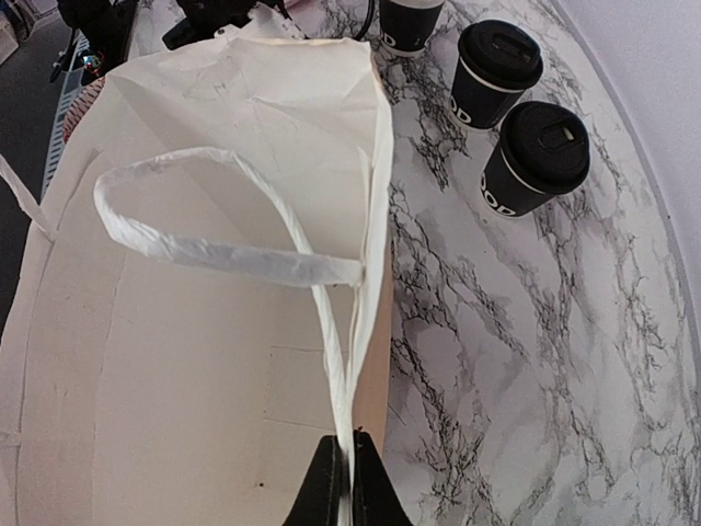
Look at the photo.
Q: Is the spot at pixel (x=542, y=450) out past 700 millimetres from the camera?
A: no
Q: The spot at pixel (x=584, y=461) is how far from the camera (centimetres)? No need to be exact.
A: The camera is 32 centimetres from the spot at pixel (x=584, y=461).
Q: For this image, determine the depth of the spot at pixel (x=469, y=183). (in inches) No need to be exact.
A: Somewhere near 15 inches.
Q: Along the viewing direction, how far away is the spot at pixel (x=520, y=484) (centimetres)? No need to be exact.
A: Roughly 31 centimetres from the viewpoint.
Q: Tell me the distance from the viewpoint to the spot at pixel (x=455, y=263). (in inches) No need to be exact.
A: The spot at pixel (x=455, y=263) sits about 15 inches away.
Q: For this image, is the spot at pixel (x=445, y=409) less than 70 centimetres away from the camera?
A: yes
